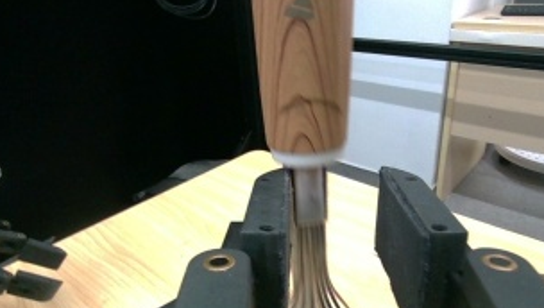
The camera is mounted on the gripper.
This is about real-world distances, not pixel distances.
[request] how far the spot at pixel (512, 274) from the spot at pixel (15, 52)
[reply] 1.475 m
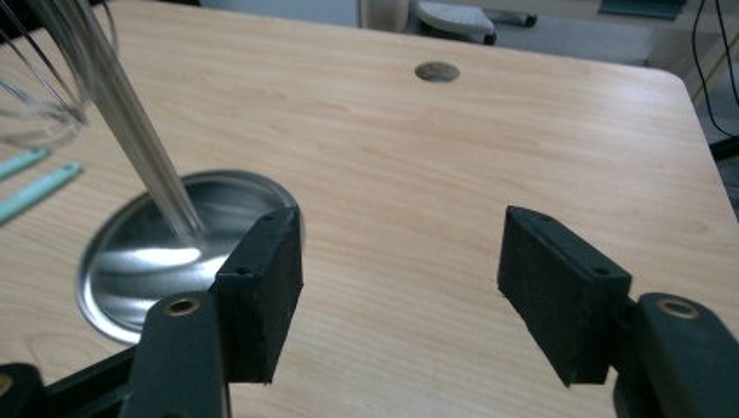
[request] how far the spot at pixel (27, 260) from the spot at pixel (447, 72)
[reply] 0.401 m
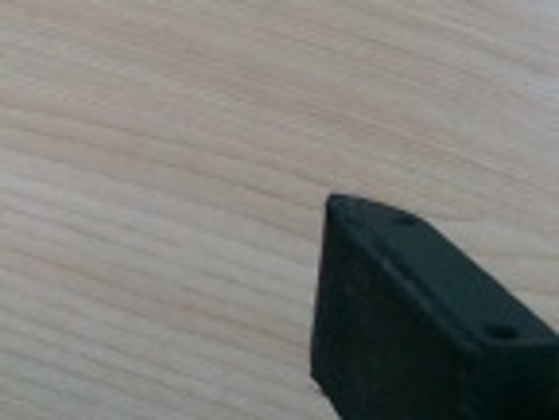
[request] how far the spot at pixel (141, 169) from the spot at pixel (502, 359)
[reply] 0.153 m
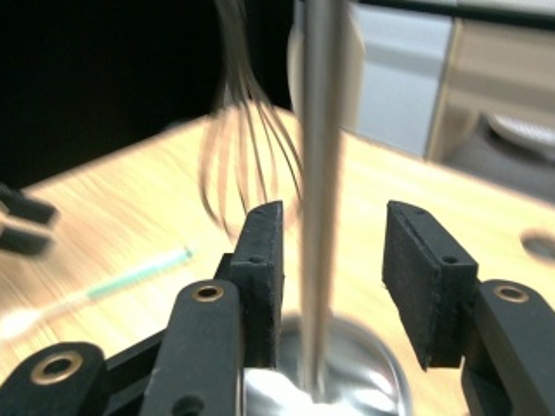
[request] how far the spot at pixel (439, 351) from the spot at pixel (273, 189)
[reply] 0.426 m
